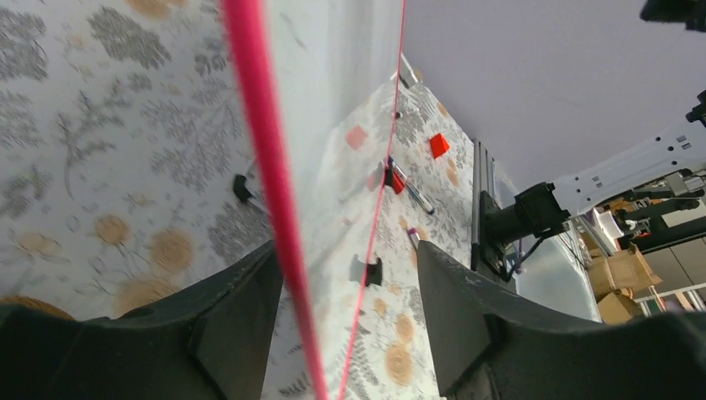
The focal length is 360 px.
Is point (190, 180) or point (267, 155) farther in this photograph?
point (190, 180)

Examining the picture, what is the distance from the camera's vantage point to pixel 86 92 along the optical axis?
0.26 metres

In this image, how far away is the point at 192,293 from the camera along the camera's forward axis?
3.53 inches

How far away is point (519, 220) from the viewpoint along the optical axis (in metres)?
0.62

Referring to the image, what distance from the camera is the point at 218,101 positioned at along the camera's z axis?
34.6 cm

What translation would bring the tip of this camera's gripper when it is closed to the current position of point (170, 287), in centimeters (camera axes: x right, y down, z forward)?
(-12.2, 3.7, 8.9)

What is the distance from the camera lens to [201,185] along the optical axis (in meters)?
0.29

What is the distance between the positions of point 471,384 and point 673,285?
16.566ft

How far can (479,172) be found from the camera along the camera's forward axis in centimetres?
80.1

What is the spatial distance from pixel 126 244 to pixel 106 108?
10.9cm

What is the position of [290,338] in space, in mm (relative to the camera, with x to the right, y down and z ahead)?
(-51, 108, 286)

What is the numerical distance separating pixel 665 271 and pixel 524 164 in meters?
4.35

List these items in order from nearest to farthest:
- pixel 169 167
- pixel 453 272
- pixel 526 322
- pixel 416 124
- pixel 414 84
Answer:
pixel 526 322 → pixel 453 272 → pixel 169 167 → pixel 416 124 → pixel 414 84

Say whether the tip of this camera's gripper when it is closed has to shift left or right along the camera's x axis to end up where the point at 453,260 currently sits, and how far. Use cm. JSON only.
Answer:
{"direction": "right", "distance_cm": 3.5}

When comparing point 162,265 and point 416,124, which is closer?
point 162,265

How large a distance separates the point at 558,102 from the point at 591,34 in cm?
14.6

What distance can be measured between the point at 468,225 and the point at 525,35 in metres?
0.43

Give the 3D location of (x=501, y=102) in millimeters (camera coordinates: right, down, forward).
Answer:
(345, -239, 836)

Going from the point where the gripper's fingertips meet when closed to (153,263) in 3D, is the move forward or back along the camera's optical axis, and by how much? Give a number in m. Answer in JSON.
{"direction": "forward", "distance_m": 0.088}

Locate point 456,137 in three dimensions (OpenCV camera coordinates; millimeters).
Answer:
(227, -147, 797)

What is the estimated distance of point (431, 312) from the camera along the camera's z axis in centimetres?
12.1

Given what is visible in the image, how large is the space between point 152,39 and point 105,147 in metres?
0.13

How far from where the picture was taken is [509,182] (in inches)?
36.69

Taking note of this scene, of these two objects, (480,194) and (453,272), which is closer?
(453,272)

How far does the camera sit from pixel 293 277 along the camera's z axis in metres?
0.11

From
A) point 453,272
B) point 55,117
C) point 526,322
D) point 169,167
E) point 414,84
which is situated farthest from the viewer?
point 414,84

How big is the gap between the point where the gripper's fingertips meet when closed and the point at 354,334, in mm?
206
